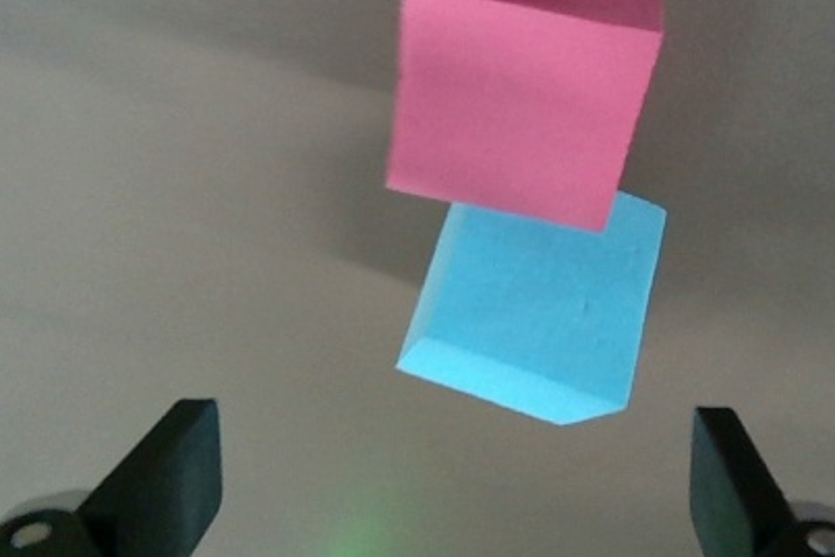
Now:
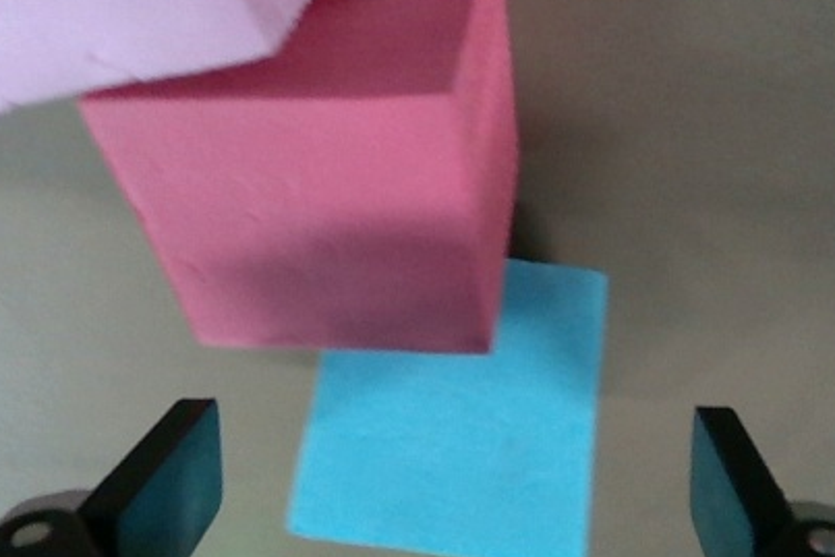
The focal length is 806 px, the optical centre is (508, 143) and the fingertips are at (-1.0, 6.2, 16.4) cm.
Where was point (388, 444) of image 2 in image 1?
[502, 291]
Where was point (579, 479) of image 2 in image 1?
[633, 342]
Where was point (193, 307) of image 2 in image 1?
[400, 154]
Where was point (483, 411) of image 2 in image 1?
[571, 283]
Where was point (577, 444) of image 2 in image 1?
[634, 319]
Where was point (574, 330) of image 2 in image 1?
[641, 242]
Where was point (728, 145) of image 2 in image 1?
[765, 139]
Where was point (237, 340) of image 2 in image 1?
[416, 188]
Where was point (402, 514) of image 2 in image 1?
[504, 344]
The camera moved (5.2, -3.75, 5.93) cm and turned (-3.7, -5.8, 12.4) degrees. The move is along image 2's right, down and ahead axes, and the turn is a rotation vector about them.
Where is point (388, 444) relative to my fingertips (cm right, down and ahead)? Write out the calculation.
In image 1: (502, 291)
Lens distortion: small
With the camera's turn undone = (502, 291) rotated by (3.7, 5.8, -12.4) degrees = (609, 228)
Parallax in x = 609 - 388 = 221 px
Pixels from centre = 609 - 508 = 101 px
Depth = (focal length * move right - pixels from centre * move ahead) / parallax = (806 * 5.2 - 101 * 5.93) / 221 = (4191.2 - 598.93) / 221 = 3592.27 / 221 = 16.3 cm
Right of the camera = (x - centre x) * depth / focal length = (388 - 508) * 16.3 / 806 = -2.4 cm
Down from the camera = (y - centre y) * depth / focal length = (444 - 143) * 16.3 / 806 = 6.1 cm
Offset = (right, down, depth) - fingertips = (-2.4, 6.1, 16.3) - (-1.0, 6.2, 16.4) = (-1.4, -0.1, -0.1) cm
Would the fingertips close on that exact spot? yes
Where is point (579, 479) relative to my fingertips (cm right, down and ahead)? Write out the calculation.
In image 1: (633, 342)
Lens distortion: small
With the camera's turn undone = (633, 342) rotated by (3.7, 5.8, -12.4) degrees = (750, 251)
Parallax in y = 251 - 479 = -228 px
Pixels from centre = 251 - 143 = 108 px
Depth = (focal length * move down - pixels from centre * move ahead) / parallax = (806 * (-3.75) - 108 * 5.93) / (-228) = (-3022.5 - 640.44) / (-228) = -3662.94 / (-228) = 16.1 cm
Right of the camera = (x - centre x) * depth / focal length = (579 - 508) * 16.1 / 806 = 1.4 cm
Down from the camera = (y - centre y) * depth / focal length = (479 - 143) * 16.1 / 806 = 6.7 cm
Offset = (right, down, depth) - fingertips = (1.4, 6.7, 16.1) - (-1.0, 6.2, 16.4) = (2.4, 0.5, -0.3) cm
Would the fingertips close on that exact spot? maybe
